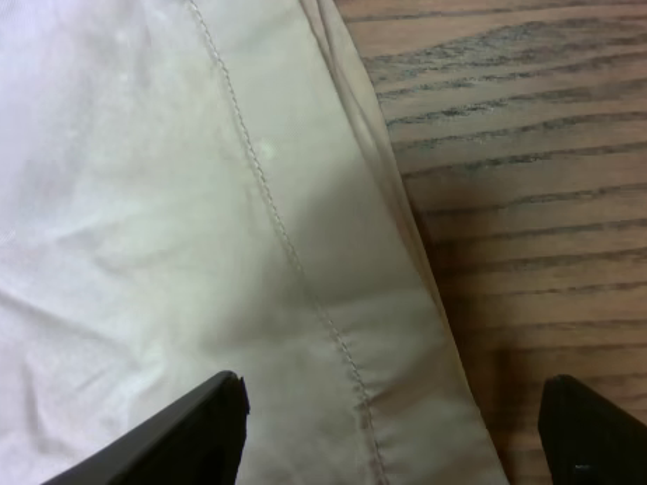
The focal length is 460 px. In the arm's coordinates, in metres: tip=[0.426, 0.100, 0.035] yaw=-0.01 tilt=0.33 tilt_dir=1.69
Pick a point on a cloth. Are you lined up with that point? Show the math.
Cloth: at (186, 244)
Going straight down, the gripper lands at: (398, 334)
Offset right in the picture ~ -0.065 m
Offset up in the picture ~ 0.025 m
Picture right, in the arm's axes = (cos(yaw), sin(yaw)) = (cos(-0.01), sin(-0.01)) = (1.000, -0.010)
Picture up, in the arm's axes = (-sin(yaw), cos(yaw)) = (0.010, 1.000)
Move = offset right * picture right + offset up * picture up = -0.065 * (1.000, -0.010) + 0.025 * (0.010, 1.000) = (-0.065, 0.026) m
Goal = tip + move = (0.426, 0.100) + (-0.065, 0.026) = (0.361, 0.126) m
Distance to move = sqrt((-0.065)**2 + 0.026**2) = 0.070 m
Lined up (within 0.02 m)? 0.070 >= 0.02, so no
